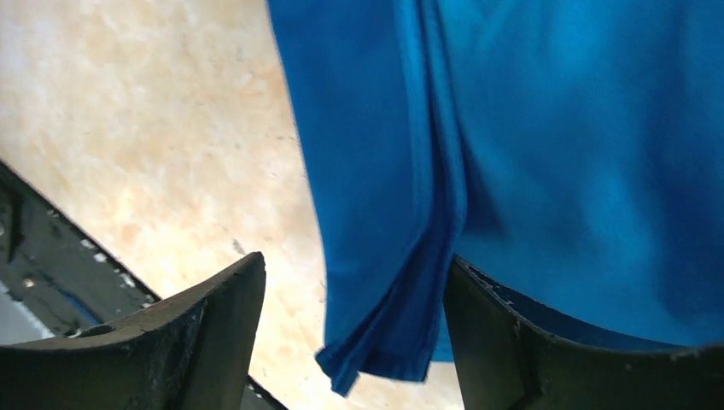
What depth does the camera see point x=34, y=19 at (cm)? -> 25.1 centimeters.
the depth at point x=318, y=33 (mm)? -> 160 millimeters.
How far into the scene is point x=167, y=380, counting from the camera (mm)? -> 72 millimeters.
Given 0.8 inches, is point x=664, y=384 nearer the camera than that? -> No.
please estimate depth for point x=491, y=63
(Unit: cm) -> 13.4 centimeters.
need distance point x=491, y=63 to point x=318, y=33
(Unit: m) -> 0.074 meters.
